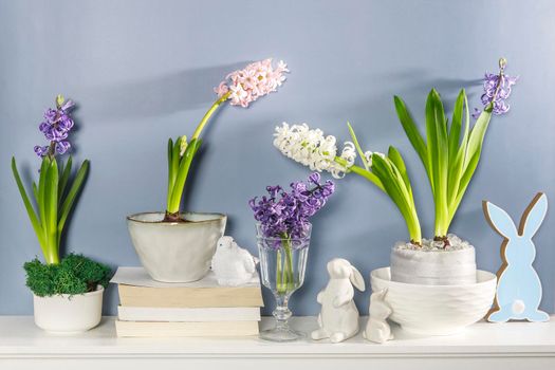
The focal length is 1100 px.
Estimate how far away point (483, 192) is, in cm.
172.9
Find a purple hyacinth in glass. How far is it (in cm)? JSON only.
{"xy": [287, 243], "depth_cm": 160.0}
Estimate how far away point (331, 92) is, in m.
1.712
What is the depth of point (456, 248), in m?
1.636
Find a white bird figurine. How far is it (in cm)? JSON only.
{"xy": [233, 263], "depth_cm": 159.7}
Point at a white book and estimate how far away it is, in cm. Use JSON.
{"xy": [185, 329], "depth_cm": 160.7}
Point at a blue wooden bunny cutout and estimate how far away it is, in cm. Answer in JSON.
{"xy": [517, 263], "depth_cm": 169.9}
